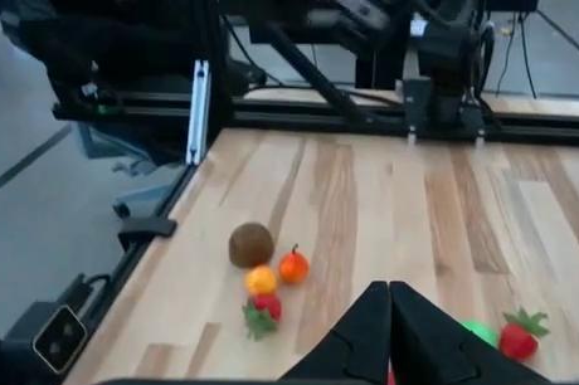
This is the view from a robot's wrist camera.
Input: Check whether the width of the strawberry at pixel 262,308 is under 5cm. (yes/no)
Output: yes
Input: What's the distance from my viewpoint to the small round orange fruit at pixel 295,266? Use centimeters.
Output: Approximately 41.1cm.
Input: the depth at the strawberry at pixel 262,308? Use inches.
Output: It's 14.4in away.
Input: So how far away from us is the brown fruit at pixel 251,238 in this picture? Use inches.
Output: Roughly 16.9in.
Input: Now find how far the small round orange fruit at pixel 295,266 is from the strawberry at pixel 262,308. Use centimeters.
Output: I'd say 6.1cm.
